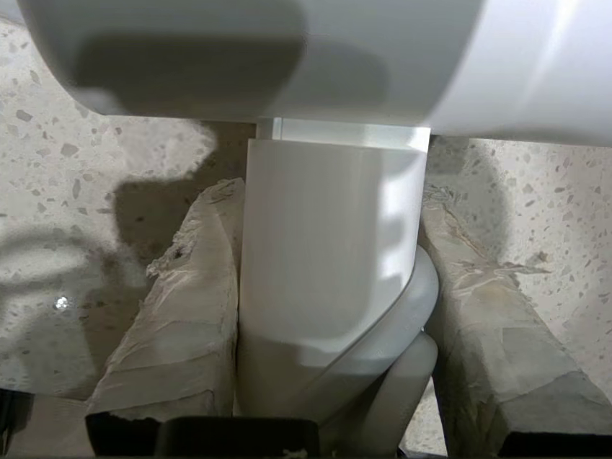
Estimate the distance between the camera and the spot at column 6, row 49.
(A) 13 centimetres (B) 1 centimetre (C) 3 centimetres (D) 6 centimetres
A
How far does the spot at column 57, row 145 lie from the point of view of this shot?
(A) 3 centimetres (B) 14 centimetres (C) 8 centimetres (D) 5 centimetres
B
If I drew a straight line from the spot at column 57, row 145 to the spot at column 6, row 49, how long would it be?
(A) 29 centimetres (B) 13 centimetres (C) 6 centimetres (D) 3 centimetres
D
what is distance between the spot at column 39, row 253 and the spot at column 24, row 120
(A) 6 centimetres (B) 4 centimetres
B
